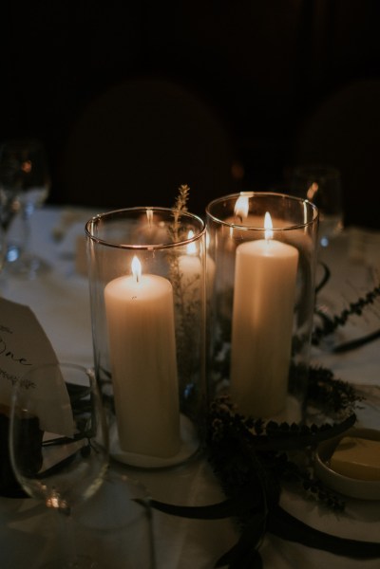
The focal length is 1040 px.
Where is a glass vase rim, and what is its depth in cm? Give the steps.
Location: (145, 245)
Endpoints: (85, 229), (205, 229)
Size in the image = 205 - 85 = 120 px
True size ≈ 12.1 cm
Depth = focal length × true size / size in the image = 1040 × 12.1 / 120 = 104.9 cm
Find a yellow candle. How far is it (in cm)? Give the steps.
Location: (144, 363)
Endpoints: (135, 257), (152, 454)
Size in the image = √((152 - 135)² + (454 - 257)²) = 198 px
True size ≈ 20.3 cm
Depth = focal length × true size / size in the image = 1040 × 20.3 / 198 = 106.6 cm
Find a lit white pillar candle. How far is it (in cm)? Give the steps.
Location: (263, 323)
Endpoints: (257, 414), (267, 213)
Size in the image = √((267 - 257)² + (414 - 213)²) = 201 px
True size ≈ 22.0 cm
Depth = focal length × true size / size in the image = 1040 × 22.0 / 201 = 113.8 cm
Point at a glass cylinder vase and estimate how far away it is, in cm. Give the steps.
Location: (150, 331)
Endpoints: (142, 208), (158, 466)
Size in the image = √((158 - 142)² + (466 - 208)²) = 258 px
True size ≈ 26.9 cm
Depth = focal length × true size / size in the image = 1040 × 26.9 / 258 = 108.4 cm
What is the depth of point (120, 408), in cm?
108.3
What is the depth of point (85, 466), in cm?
96.8
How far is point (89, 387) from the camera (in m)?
0.95
